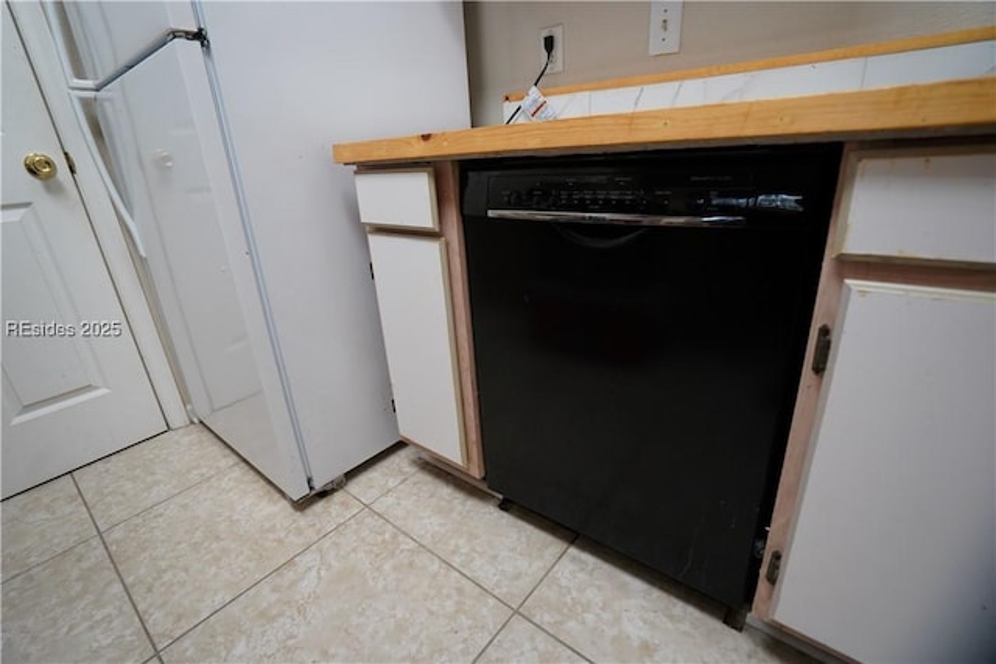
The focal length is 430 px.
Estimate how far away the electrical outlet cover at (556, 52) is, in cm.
116.0
